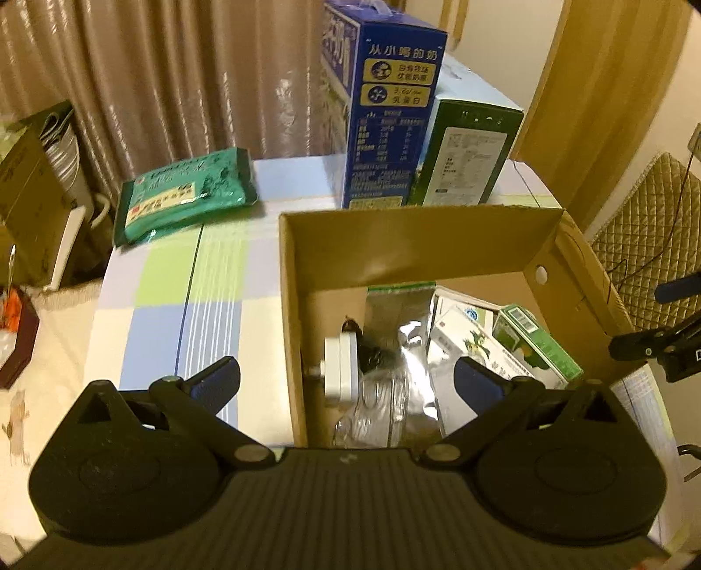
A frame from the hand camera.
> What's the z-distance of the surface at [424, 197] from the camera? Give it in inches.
Roughly 16.6 in from the viewpoint.
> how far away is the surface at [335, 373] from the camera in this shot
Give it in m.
Somewhere near 0.267 m.
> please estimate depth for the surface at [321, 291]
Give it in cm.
38.2 cm, roughly.
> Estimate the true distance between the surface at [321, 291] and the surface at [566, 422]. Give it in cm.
Estimated: 33.1 cm.
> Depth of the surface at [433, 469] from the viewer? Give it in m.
About 0.056 m.
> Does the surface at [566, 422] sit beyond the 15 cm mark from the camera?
nope
